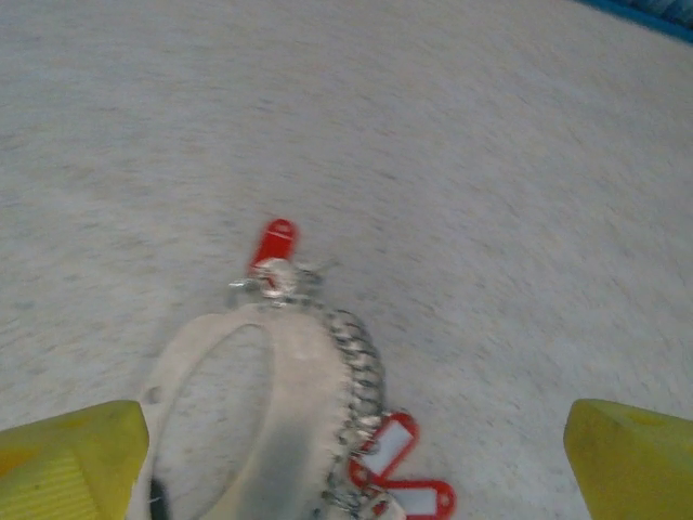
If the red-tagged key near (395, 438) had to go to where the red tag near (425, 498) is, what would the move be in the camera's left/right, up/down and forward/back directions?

16 millimeters right, 32 millimeters down, 7 millimeters back.

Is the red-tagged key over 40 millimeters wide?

No.

